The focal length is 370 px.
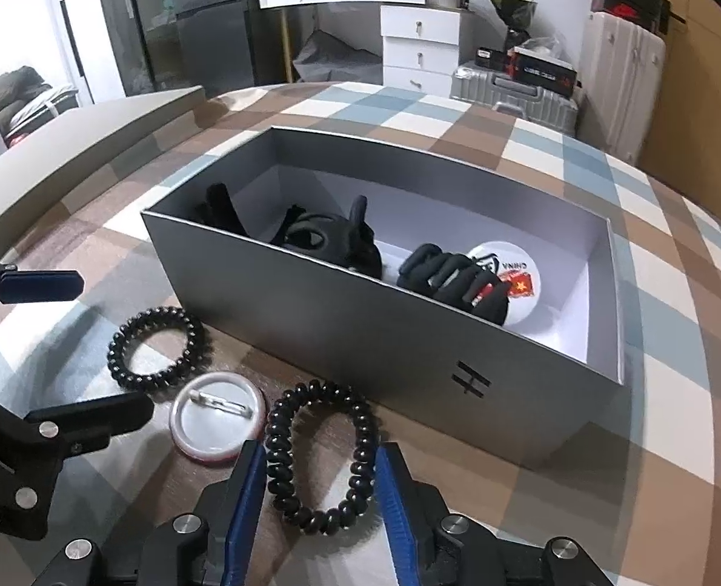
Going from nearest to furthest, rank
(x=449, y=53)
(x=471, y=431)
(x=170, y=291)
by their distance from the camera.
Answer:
1. (x=471, y=431)
2. (x=170, y=291)
3. (x=449, y=53)

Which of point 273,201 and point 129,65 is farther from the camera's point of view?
point 129,65

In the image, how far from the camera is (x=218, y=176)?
17.3 centimetres

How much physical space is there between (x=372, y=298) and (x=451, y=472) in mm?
75

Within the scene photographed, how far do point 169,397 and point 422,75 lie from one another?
66.94 inches

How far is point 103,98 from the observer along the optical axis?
2200 mm

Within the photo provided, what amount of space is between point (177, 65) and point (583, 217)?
2.611 meters

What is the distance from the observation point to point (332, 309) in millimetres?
120

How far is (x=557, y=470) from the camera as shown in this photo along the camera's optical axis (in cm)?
12.6

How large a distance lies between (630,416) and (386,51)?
1728 mm

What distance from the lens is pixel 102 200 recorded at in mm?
280

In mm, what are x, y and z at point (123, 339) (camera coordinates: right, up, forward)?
(-119, -20, 160)

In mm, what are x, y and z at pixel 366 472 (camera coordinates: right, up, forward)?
(3, -60, 117)

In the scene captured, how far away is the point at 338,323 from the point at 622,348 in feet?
0.301

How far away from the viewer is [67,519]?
0.098 meters

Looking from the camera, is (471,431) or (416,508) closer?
(416,508)

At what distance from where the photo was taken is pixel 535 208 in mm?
165

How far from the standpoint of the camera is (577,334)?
13.9 centimetres

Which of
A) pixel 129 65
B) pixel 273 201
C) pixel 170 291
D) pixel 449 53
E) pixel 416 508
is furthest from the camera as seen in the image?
pixel 129 65

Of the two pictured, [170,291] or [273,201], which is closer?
[170,291]

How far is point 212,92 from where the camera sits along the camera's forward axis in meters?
1.853

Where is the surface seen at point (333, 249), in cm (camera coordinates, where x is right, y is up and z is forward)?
(-1.2, 2.0, 17.1)

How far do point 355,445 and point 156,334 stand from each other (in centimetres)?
11.7
